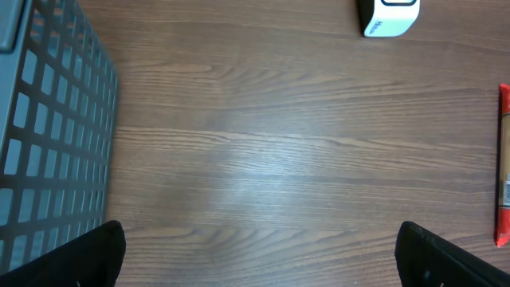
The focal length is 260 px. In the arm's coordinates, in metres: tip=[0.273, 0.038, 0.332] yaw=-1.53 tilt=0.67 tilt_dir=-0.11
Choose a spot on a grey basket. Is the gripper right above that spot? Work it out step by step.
Grey basket: at (59, 91)
Going straight down, the gripper lands at: (231, 207)
Error right in the picture: about -0.174 m
Error up in the picture: about 0.112 m
Picture right, in the arm's axes = (cos(yaw), sin(yaw)) = (cos(-1.53), sin(-1.53)) = (0.041, -0.999)
Picture up, in the arm's axes = (-sin(yaw), cos(yaw)) = (0.999, 0.041)
Move = error right * picture right + error up * picture up = -0.174 * (0.041, -0.999) + 0.112 * (0.999, 0.041) = (0.105, 0.178) m
Goal = tip + move = (0.273, 0.038) + (0.105, 0.178) = (0.378, 0.216) m
Length of the move = sqrt(0.105^2 + 0.178^2) = 0.207 m
Lined up (within 0.02 m)? 0.207 >= 0.02, so no
